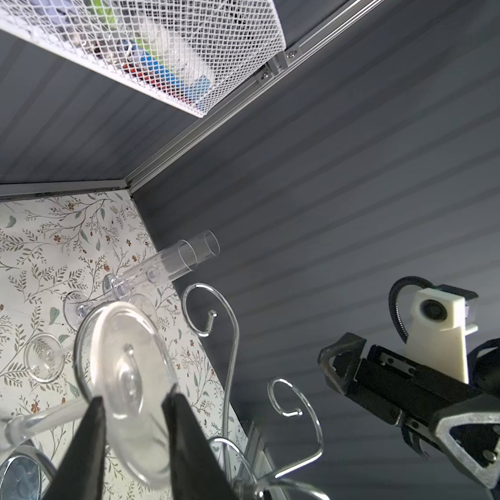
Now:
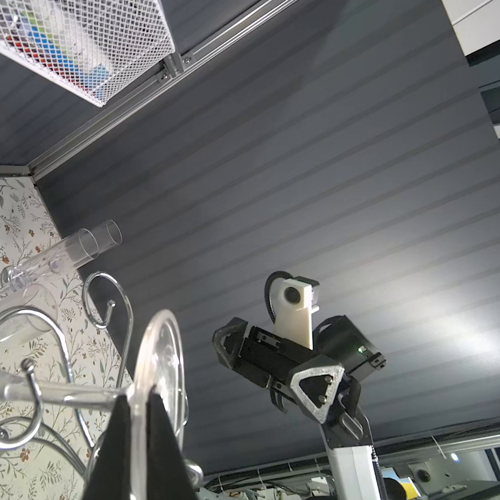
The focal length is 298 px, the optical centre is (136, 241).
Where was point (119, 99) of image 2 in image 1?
[216, 106]
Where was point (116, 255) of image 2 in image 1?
[211, 265]
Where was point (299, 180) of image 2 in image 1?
[449, 177]
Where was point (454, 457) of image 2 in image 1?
out of view
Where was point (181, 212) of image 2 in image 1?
[285, 220]
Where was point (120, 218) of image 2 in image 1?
[216, 227]
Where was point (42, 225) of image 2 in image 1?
[138, 235]
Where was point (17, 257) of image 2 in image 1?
[116, 265]
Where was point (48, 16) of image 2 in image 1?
[154, 38]
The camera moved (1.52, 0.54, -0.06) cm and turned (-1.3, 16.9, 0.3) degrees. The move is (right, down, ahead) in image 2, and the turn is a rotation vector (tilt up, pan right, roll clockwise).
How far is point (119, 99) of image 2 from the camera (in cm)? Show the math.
In image 1: (216, 106)
Lens distortion: small, but non-square pixels can throw off triangulation
Estimated depth ≈ 73.2 cm
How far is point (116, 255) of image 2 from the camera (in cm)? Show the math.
In image 1: (211, 265)
Lens distortion: small
Without the rotation = (211, 265) rotated by (1.3, -16.9, -0.3) degrees = (122, 257)
Shift in x = 122 − 116 = 6 px, too small to triangulate
Estimated depth ≈ 85.5 cm
